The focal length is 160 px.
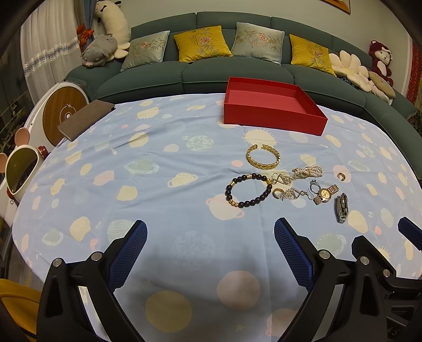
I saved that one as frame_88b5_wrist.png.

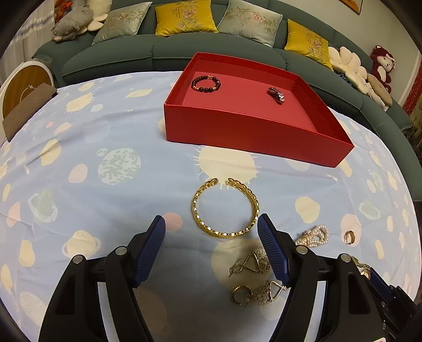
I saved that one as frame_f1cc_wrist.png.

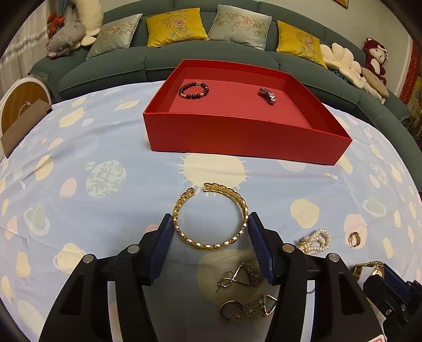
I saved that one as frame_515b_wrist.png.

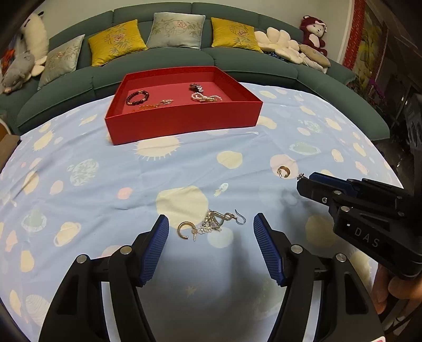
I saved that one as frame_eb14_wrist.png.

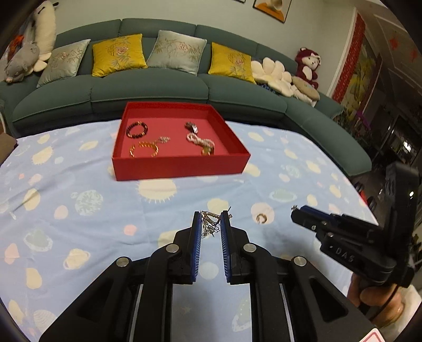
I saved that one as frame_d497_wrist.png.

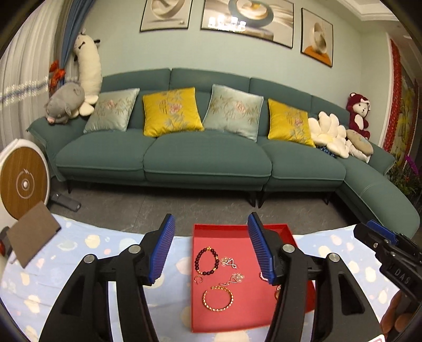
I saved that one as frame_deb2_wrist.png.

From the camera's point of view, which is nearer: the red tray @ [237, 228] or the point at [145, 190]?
the red tray @ [237, 228]
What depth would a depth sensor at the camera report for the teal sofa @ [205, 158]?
84.4 cm
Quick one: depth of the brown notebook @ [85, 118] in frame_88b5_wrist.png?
41.2 cm
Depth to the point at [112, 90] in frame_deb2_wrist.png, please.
115.1 cm
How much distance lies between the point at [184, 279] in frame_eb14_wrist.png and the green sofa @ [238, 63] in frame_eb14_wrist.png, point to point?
105.8 cm
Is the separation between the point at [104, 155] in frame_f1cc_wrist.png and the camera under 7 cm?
nope
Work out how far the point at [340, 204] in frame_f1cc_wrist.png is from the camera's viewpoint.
15.9 cm
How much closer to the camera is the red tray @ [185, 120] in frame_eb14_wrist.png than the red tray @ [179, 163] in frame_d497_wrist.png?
3.4 cm
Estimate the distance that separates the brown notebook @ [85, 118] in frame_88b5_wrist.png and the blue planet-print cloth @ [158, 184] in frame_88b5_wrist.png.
44.7 cm
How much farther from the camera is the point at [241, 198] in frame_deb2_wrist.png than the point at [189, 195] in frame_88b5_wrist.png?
94.0 cm
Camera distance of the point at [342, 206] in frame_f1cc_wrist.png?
15.8 cm
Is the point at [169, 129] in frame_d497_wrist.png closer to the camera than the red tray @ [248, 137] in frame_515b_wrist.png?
nope
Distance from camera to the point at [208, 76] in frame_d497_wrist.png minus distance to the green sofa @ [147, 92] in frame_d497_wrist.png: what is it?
32.2 cm
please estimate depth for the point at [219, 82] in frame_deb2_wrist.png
123.5 cm
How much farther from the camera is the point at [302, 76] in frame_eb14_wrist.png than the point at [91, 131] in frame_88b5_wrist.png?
55.0 cm
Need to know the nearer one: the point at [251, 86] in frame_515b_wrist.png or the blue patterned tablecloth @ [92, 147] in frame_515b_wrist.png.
the blue patterned tablecloth @ [92, 147] in frame_515b_wrist.png
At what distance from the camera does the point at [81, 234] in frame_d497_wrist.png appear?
15.8 cm
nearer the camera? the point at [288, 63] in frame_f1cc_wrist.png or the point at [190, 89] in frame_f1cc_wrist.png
the point at [190, 89] in frame_f1cc_wrist.png
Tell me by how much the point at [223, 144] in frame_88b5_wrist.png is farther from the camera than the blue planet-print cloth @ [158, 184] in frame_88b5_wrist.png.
6.0 cm
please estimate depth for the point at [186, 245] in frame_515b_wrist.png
11.6 cm
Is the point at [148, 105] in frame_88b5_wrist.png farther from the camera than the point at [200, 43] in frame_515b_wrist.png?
nope
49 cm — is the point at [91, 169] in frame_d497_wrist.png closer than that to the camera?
yep
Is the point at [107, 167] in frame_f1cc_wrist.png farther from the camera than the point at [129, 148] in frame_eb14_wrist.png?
nope
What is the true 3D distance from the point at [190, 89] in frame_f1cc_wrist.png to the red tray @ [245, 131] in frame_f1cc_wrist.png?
15.8 cm
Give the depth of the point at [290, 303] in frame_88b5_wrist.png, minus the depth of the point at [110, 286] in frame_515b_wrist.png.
3.7 cm
